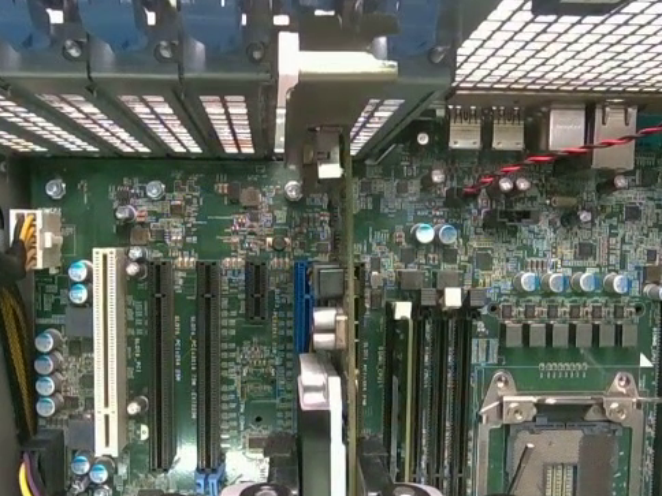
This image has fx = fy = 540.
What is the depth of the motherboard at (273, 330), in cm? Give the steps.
Real size: about 27.4 cm
Edges: (37, 328), (659, 335)
Size in pixels = sqrt((659 - 37)^2 + (335 - 328)^2) = 622 px
Depth = focal length * real size / size in pixels = 540 * 27.4 / 622 = 23.8 cm
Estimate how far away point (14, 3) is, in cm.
10.4
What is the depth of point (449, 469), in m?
0.24
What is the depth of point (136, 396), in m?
0.23
